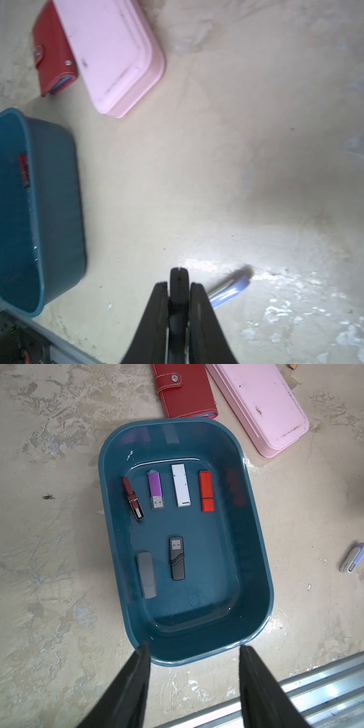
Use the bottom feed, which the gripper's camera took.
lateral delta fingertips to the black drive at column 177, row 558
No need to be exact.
1 in left.
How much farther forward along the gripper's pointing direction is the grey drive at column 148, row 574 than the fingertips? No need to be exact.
Approx. 6 in.
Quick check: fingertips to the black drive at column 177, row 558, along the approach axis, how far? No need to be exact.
Approx. 7 in.
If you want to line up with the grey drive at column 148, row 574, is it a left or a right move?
Left.
